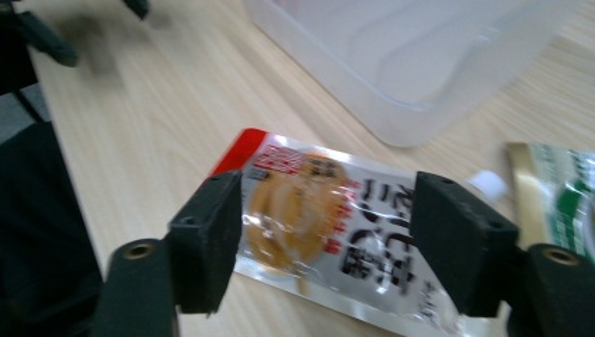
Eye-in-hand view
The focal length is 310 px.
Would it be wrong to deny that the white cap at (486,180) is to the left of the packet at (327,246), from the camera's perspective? no
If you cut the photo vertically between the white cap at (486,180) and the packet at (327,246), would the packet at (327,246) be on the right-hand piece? no
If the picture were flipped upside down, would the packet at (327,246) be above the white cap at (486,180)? yes
